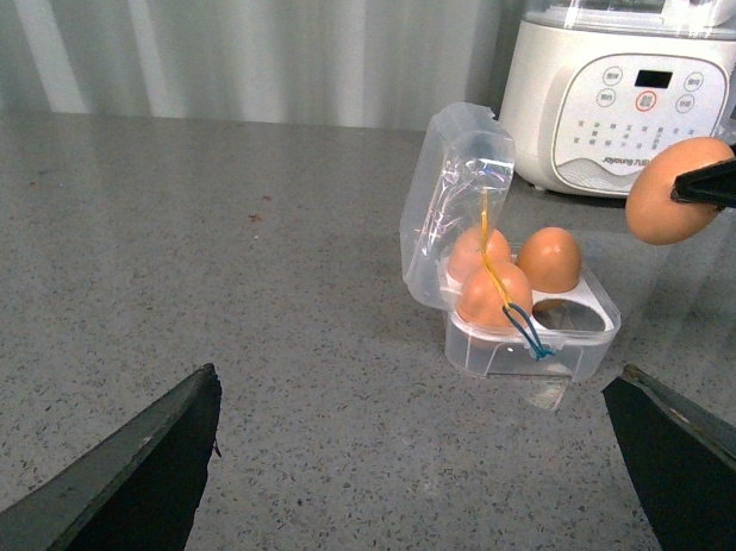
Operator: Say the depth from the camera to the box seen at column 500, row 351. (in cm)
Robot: Estimated at 26.6 cm.
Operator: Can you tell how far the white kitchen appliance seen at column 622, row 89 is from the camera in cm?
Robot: The camera is 44.2 cm from the white kitchen appliance seen at column 622, row 89.
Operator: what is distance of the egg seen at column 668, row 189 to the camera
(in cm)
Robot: The camera is 23.4 cm from the egg seen at column 668, row 189.
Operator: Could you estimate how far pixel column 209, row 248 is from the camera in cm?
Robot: Close to 39.9 cm.
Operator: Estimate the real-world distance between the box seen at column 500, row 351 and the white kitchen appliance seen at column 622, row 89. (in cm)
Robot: They're about 32.4 cm apart.
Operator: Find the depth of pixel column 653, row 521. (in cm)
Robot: Pixel column 653, row 521 sits about 8.9 cm away.
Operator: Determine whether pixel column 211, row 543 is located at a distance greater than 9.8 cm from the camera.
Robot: yes
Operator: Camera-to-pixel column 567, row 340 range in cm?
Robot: Maybe 26.0 cm.
